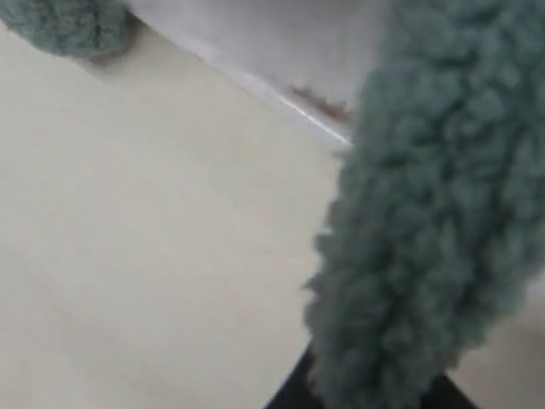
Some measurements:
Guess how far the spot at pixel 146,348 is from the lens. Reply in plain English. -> It's 215 mm away.
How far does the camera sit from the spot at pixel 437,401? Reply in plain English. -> Estimated at 85 mm.
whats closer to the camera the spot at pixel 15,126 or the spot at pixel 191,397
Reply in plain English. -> Closer: the spot at pixel 191,397
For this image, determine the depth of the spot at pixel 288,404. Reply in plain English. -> I'd say 88 mm.
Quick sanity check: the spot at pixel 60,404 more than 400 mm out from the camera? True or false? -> False.
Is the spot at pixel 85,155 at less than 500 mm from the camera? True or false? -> True.
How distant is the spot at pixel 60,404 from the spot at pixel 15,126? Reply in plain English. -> Looks like 94 mm.
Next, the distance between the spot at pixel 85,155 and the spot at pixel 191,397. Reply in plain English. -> I'd say 85 mm.
